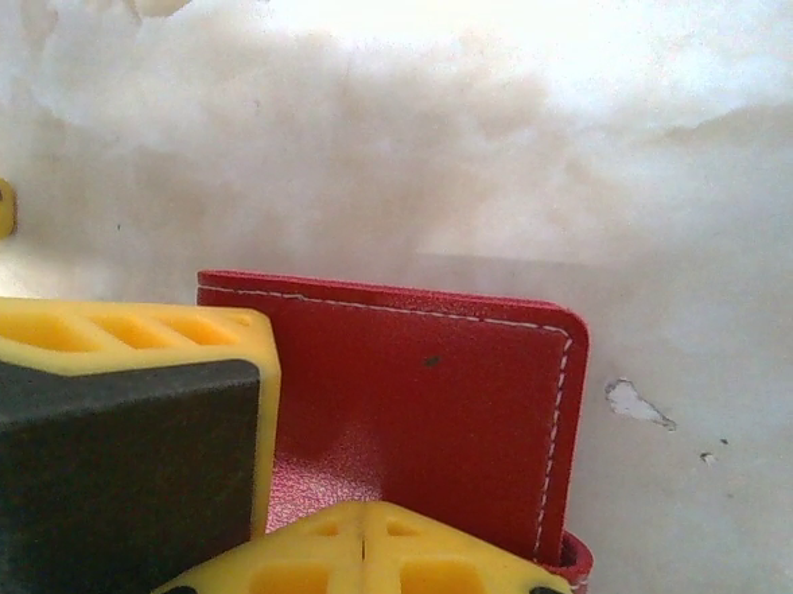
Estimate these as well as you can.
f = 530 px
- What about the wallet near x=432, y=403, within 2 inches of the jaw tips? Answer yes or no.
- Yes
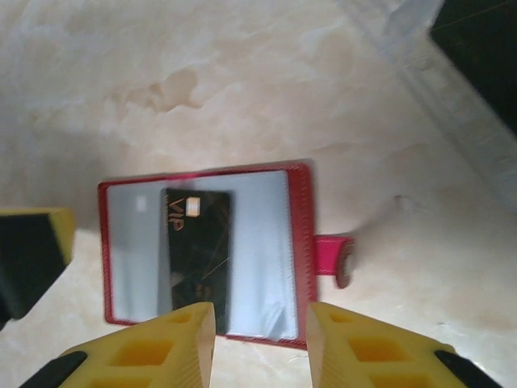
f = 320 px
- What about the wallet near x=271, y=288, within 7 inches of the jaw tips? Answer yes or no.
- Yes
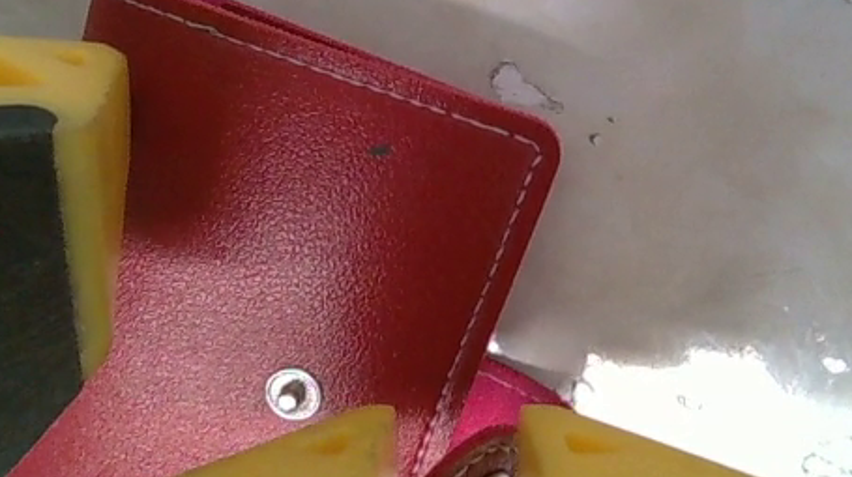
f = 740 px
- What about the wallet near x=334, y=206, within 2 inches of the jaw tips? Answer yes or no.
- Yes
